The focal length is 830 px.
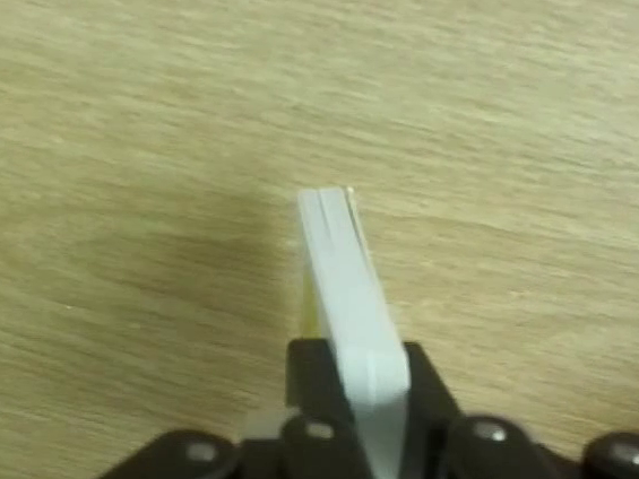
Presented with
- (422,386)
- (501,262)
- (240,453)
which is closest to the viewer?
(240,453)

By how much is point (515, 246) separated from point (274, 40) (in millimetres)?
98

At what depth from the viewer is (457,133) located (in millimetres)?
257

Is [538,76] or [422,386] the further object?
[538,76]

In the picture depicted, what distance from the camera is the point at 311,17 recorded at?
0.799 ft

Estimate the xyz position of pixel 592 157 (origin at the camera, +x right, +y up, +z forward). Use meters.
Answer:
(0.080, 0.024, 0.262)

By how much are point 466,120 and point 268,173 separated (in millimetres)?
60

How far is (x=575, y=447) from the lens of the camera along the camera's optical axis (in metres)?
0.293

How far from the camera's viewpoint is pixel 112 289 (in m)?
0.263

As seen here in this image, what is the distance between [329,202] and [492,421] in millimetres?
82

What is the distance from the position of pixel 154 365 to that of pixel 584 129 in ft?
0.497

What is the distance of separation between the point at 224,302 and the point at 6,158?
8.2 cm

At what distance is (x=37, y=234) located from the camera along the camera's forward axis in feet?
0.838

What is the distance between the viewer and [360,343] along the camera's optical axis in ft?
0.511

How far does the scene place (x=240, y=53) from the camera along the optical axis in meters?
0.245

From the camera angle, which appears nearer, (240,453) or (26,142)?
(240,453)

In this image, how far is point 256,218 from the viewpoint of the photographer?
0.260 m

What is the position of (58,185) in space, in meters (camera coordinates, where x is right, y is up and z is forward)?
(-0.081, 0.017, 0.251)

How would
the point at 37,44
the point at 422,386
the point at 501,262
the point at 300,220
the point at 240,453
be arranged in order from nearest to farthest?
the point at 240,453 < the point at 422,386 < the point at 300,220 < the point at 37,44 < the point at 501,262

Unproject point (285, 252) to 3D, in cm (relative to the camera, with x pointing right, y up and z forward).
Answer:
(-1.1, -0.4, 26.4)

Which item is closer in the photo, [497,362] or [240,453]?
[240,453]

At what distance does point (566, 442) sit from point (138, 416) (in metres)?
0.146

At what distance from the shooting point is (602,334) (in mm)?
280
